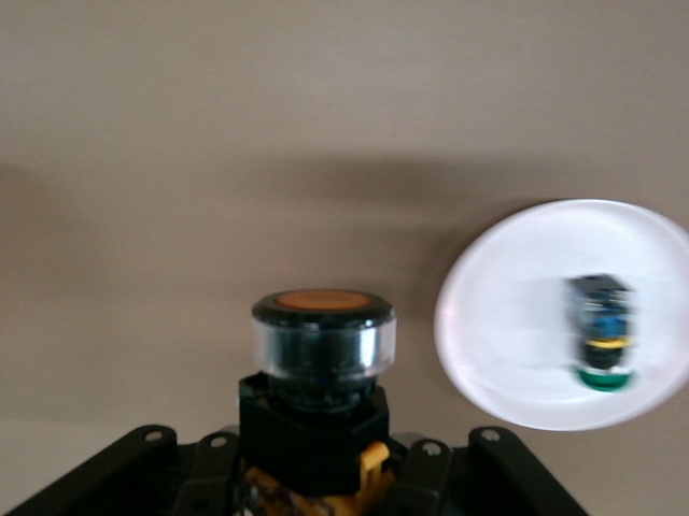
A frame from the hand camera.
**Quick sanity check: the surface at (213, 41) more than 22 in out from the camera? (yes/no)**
No.

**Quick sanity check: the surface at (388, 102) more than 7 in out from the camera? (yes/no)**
Yes.

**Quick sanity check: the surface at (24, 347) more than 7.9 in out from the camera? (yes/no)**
Yes.

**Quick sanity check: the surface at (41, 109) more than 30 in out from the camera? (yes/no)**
No.

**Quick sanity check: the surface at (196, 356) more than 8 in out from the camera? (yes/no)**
Yes.

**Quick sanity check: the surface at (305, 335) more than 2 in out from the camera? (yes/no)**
Yes.

